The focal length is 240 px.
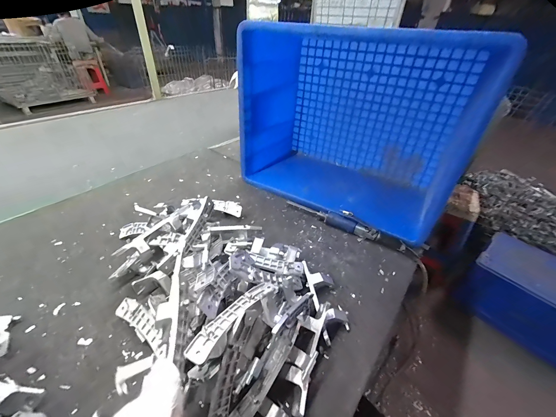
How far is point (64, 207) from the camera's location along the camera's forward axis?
0.617m

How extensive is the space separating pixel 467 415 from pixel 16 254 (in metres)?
2.057

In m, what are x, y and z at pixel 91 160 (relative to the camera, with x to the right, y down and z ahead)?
(-0.717, -0.185, 0.941)

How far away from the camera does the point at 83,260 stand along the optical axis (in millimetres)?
506

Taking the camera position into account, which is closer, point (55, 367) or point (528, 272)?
point (55, 367)

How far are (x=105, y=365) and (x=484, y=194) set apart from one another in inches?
81.14

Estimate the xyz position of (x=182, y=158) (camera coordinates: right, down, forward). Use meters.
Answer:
(-0.338, -0.176, 0.863)

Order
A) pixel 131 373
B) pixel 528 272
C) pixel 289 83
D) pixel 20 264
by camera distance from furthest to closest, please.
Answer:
pixel 528 272
pixel 289 83
pixel 20 264
pixel 131 373

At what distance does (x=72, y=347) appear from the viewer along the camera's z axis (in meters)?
0.374

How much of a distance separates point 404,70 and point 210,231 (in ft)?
2.166

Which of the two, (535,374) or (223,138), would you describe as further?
(535,374)

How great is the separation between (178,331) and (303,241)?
1.198 feet

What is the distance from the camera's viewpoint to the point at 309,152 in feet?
3.095

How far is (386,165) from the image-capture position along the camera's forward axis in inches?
32.43

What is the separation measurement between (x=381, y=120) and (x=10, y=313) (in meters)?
0.956

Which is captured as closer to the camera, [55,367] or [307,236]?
[55,367]

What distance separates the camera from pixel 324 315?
1.265 feet

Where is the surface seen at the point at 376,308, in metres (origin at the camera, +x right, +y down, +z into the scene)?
(0.189, 0.192, 0.470)

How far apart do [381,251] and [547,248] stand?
174.5 cm

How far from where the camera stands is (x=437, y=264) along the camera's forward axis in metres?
1.327

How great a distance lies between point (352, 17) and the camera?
7.201ft

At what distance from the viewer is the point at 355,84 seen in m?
0.746

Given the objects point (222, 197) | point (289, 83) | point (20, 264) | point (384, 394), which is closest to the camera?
point (20, 264)
